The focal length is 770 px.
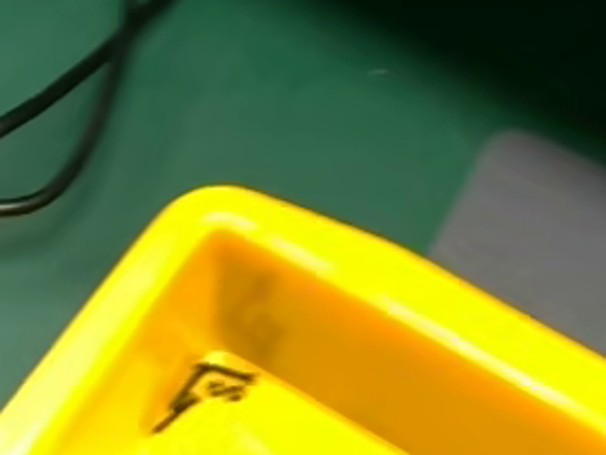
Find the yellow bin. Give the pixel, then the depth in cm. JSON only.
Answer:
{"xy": [484, 337], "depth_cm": 14.4}

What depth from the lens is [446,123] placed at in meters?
0.223

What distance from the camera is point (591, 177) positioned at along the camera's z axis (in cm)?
21.7

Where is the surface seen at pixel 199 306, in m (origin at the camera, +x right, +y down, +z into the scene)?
(-0.022, 0.017, 0.163)

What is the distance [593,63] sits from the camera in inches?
9.41

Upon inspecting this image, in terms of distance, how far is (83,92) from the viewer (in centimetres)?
21.5

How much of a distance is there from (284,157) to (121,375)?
90 mm

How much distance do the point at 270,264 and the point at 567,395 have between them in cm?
6.1

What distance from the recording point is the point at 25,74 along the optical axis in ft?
0.708

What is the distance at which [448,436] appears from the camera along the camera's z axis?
0.529ft

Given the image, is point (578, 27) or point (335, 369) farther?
point (578, 27)

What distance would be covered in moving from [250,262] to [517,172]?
0.095m

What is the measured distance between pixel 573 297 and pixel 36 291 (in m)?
0.133

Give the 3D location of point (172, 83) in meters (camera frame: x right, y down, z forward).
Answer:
(-0.036, -0.039, 0.222)

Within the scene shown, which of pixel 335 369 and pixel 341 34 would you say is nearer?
pixel 335 369

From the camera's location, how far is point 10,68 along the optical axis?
0.709 feet

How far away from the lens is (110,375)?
13.7cm
